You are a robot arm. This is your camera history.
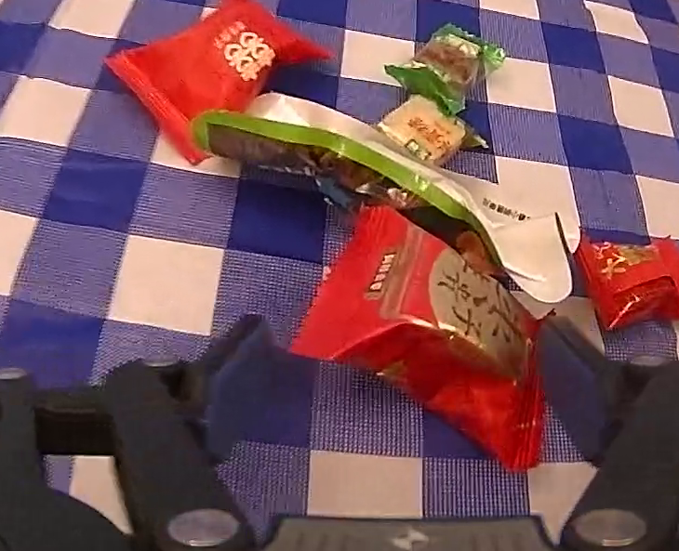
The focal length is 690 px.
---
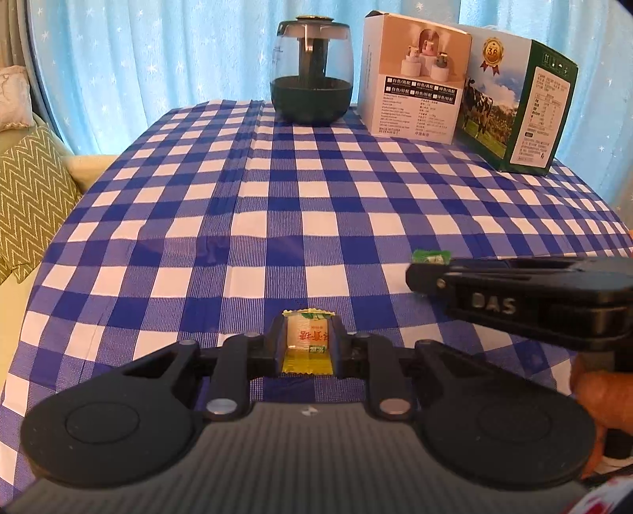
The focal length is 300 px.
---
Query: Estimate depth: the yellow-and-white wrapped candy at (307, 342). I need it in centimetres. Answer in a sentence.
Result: Looking through the camera, the yellow-and-white wrapped candy at (307, 342) is about 13.8 centimeters away.
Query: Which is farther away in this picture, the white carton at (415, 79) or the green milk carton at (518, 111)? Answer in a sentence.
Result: From the camera's viewpoint, the farther of the white carton at (415, 79) and the green milk carton at (518, 111) is the white carton.
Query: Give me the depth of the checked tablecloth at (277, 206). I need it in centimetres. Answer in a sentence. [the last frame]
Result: The checked tablecloth at (277, 206) is at a depth of 25.6 centimeters.
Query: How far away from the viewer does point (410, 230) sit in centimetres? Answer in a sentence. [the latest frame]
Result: From the lens, point (410, 230) is about 24.1 centimeters away.
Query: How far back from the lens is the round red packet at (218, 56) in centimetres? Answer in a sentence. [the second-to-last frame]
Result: The distance from the camera to the round red packet at (218, 56) is 20.9 centimeters.
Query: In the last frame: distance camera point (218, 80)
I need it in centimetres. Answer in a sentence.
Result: Measured from the camera, point (218, 80) is 66.5 centimeters away.
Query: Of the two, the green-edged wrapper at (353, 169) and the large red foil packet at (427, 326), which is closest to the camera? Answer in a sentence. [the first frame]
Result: From the camera's viewpoint, the closer of the green-edged wrapper at (353, 169) and the large red foil packet at (427, 326) is the large red foil packet.
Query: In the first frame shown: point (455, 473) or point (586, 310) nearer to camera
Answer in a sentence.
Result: Out of point (455, 473) and point (586, 310), closest to the camera is point (455, 473).
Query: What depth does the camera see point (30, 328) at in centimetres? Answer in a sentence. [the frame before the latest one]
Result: The camera sees point (30, 328) at a depth of 17.2 centimeters.
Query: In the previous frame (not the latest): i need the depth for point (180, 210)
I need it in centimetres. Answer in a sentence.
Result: The scene depth at point (180, 210) is 20.1 centimeters.
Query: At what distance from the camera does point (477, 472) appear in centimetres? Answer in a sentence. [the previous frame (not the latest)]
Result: The z-distance from the camera to point (477, 472) is 17.3 centimeters.
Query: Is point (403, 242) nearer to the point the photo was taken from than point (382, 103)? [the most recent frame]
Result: Yep.
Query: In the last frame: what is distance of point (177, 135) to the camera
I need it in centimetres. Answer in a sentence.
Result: From where the picture was taken, point (177, 135) is about 38.4 centimeters away.
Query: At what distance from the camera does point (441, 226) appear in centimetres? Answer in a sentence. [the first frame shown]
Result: The distance between the lens and point (441, 226) is 18.6 centimeters.
